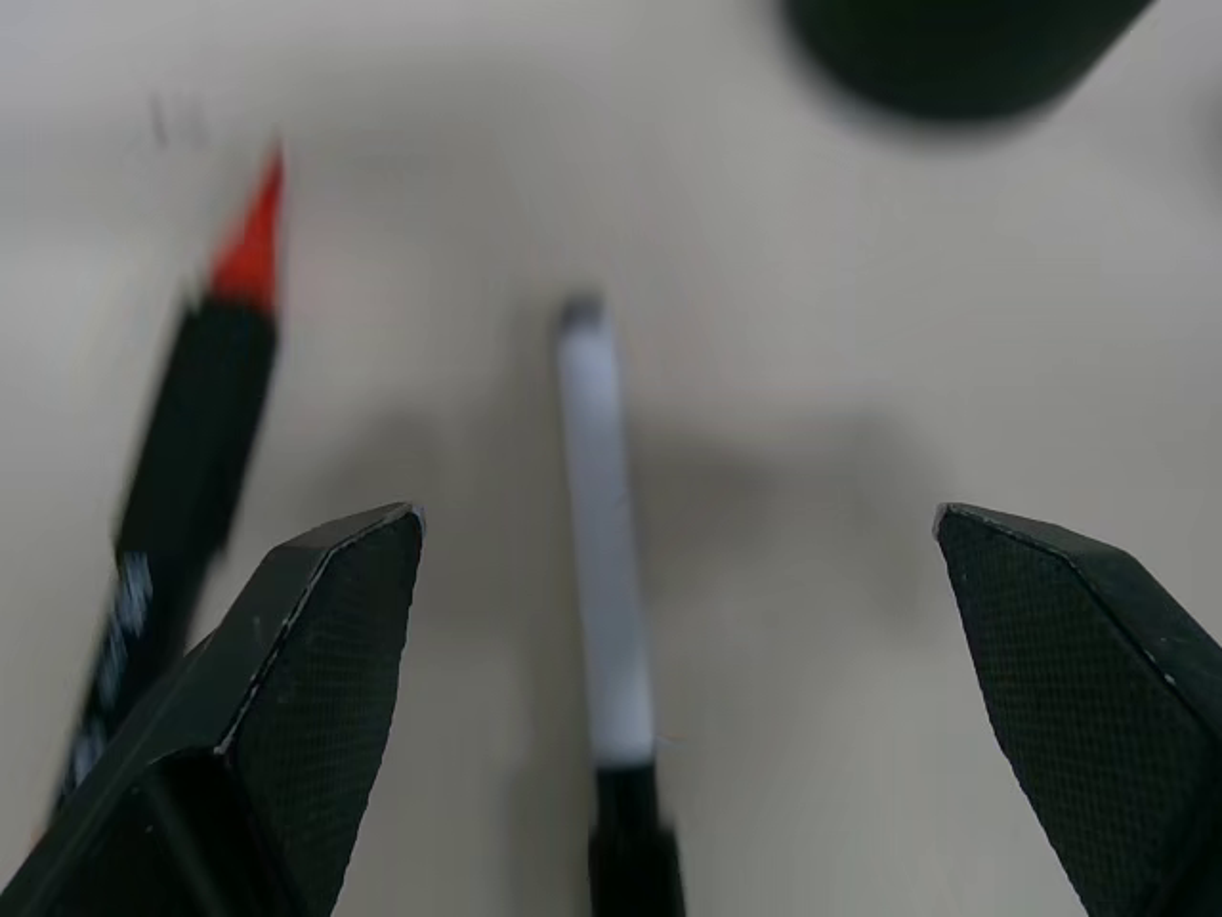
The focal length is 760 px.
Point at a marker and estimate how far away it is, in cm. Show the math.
Pixel: (184, 491)
Edge pixels: (136, 471), (235, 500)
Size in the image = √((235 - 136)² + (500 - 471)²) = 103 px
Physical size ≈ 1.7 cm
Depth = focal length × physical size / size in the image = 760 × 1.7 / 103 = 12.5 cm
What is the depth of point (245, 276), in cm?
13.0
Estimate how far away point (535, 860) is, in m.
0.107
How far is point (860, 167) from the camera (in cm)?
13.9
